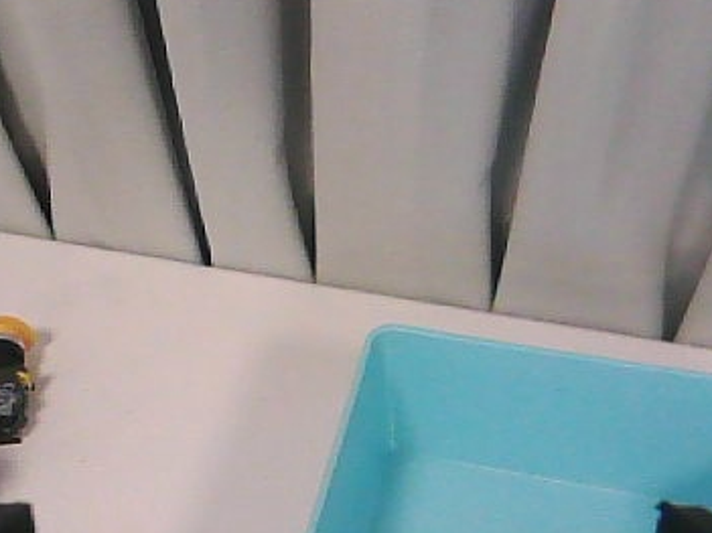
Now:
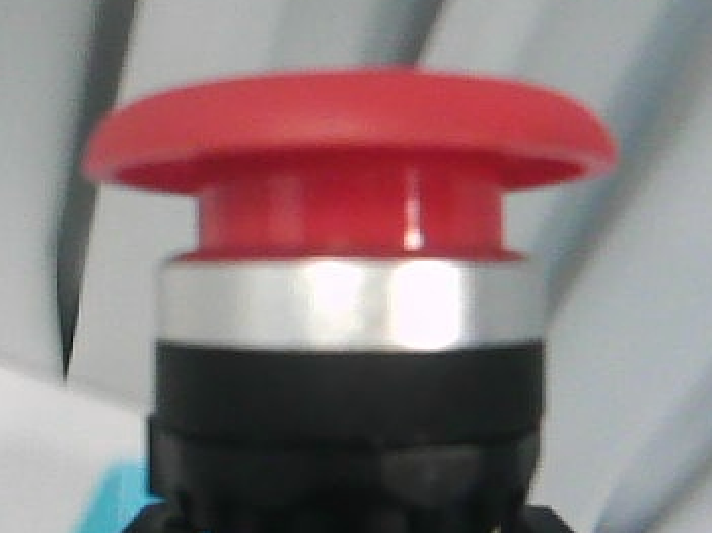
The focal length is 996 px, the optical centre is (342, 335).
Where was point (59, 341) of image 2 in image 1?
[303, 247]
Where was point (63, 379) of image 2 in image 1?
[313, 281]
